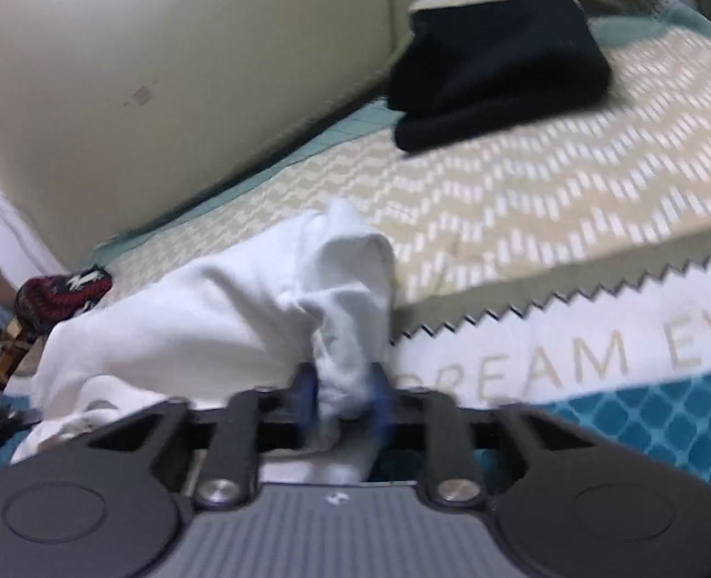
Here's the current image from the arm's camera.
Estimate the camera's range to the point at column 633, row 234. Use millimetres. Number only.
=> 148
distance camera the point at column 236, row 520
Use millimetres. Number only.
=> 49
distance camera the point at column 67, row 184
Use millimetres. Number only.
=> 688
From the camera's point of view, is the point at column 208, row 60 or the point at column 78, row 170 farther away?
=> point at column 78, row 170
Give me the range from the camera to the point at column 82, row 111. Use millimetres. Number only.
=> 576
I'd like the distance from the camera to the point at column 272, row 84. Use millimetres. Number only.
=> 537
